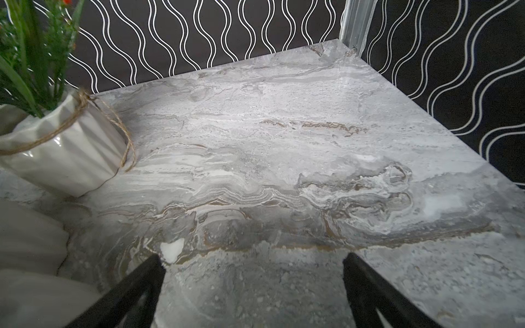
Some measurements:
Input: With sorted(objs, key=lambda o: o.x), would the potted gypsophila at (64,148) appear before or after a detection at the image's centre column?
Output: before
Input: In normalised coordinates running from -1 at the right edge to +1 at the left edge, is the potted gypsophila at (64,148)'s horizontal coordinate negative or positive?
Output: positive
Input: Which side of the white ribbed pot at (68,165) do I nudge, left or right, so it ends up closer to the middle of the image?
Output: left
